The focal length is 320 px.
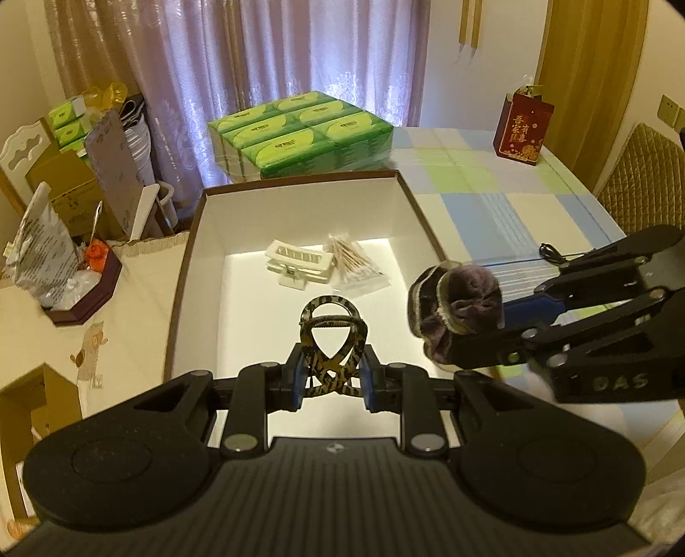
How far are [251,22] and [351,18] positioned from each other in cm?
44.7

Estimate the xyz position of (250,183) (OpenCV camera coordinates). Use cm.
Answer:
(-10.2, -10.8, 36.3)

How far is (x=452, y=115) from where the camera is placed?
1.196m

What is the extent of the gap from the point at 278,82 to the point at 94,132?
2.900ft

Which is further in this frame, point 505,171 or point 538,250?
point 505,171

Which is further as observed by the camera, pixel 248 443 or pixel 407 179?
pixel 407 179

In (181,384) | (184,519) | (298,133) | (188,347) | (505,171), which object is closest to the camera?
(184,519)

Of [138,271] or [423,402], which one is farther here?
[138,271]

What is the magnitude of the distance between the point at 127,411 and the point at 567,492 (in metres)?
0.099

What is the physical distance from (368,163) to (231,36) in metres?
1.105

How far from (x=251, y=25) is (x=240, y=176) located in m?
1.086

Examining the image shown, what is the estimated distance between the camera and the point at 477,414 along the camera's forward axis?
6.9cm

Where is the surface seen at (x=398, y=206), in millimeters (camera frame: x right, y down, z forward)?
(79, -86, 397)

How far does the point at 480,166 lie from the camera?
61.8 centimetres

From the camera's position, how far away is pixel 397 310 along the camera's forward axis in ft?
1.254

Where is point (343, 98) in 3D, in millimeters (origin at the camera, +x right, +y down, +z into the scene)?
(39, -881, 1439)

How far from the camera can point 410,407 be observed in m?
0.075

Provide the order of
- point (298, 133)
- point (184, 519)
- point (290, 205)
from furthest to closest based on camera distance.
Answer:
point (298, 133), point (290, 205), point (184, 519)

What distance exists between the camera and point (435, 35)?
1068 mm

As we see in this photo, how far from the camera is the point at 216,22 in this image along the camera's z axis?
979 millimetres

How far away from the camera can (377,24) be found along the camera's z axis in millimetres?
1134

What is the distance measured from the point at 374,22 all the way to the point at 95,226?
1.409 metres

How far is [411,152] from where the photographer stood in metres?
0.647
